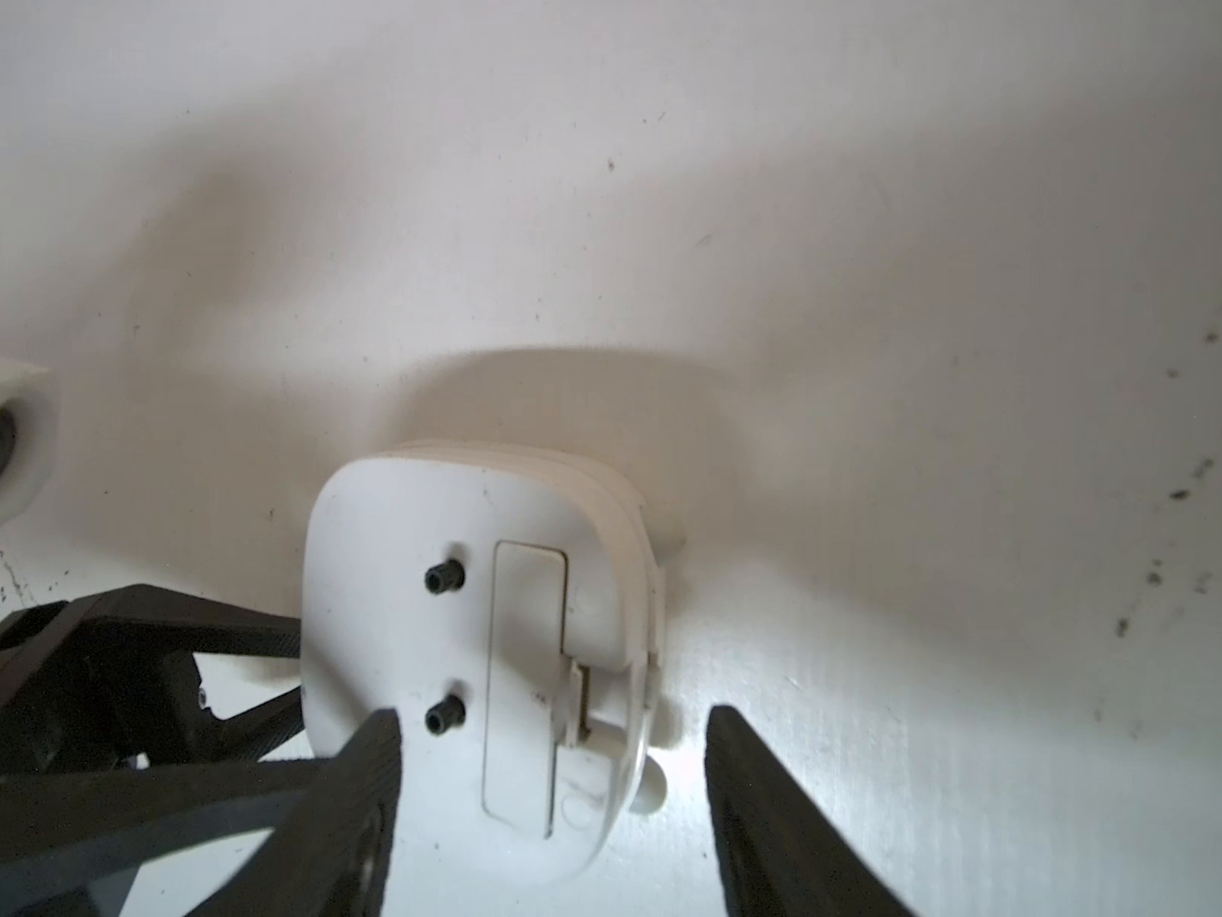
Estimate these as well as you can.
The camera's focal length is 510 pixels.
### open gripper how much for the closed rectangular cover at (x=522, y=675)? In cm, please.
1.7 centimetres

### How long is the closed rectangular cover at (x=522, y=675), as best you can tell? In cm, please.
5.6 centimetres

